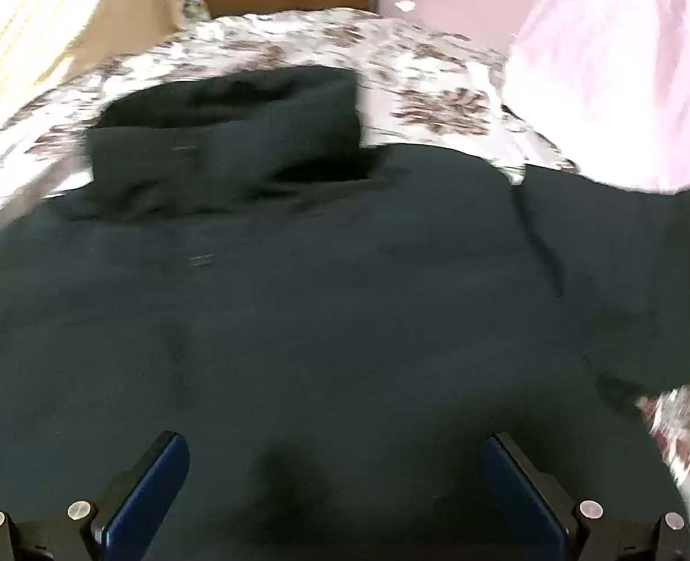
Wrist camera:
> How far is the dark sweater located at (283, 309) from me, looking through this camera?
8.0 in
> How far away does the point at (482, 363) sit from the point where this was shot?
7.5 in
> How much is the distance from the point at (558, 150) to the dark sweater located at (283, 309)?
18.4 in
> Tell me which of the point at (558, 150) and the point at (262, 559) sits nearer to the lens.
the point at (262, 559)
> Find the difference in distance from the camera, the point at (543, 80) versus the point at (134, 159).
11.0 in
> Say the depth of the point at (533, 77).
20.1 in
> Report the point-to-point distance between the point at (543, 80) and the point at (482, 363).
23.9 in
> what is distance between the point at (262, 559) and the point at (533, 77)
29.8 in
